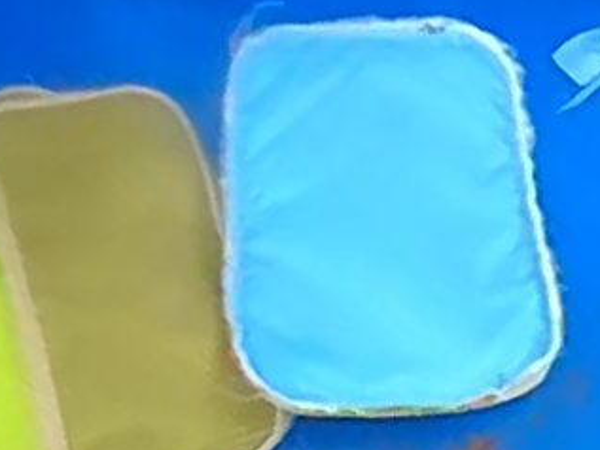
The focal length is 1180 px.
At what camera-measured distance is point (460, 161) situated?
1.835 feet

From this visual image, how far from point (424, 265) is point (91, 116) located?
168 millimetres

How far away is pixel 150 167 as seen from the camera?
0.534m

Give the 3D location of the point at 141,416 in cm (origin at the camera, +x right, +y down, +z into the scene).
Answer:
(-6.5, 7.8, 48.7)

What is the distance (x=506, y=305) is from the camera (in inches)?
20.38

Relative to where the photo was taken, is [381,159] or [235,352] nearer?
[235,352]

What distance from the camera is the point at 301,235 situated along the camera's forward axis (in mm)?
540

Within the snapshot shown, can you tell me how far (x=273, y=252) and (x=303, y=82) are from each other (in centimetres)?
8.9

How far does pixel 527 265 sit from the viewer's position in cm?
52.8

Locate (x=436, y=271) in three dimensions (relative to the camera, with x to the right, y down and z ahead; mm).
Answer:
(61, 21, 532)

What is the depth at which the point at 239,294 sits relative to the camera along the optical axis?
1.702 feet

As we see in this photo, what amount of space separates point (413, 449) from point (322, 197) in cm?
12.0

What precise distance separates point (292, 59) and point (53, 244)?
149mm

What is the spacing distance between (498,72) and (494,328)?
133mm

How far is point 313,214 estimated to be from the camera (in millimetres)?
546

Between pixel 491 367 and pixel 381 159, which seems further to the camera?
pixel 381 159

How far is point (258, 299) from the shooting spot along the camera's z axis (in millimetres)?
519

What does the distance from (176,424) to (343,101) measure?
17.7 centimetres

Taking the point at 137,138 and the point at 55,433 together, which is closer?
the point at 55,433

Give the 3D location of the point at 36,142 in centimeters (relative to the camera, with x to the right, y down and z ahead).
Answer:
(-11.9, -3.7, 53.1)

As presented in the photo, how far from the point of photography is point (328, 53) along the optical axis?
0.574 metres
